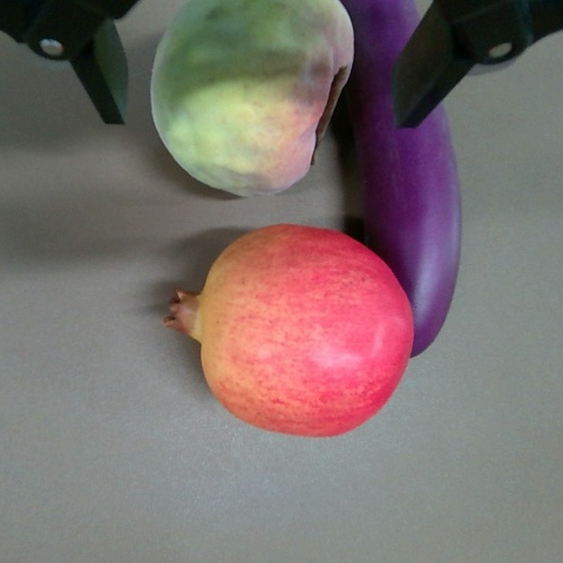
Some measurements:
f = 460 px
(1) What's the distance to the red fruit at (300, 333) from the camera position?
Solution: 138 mm
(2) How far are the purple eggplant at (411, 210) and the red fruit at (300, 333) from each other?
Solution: 79 mm
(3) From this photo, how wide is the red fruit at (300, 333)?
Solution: 73 mm
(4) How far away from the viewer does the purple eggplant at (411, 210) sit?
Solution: 180 mm
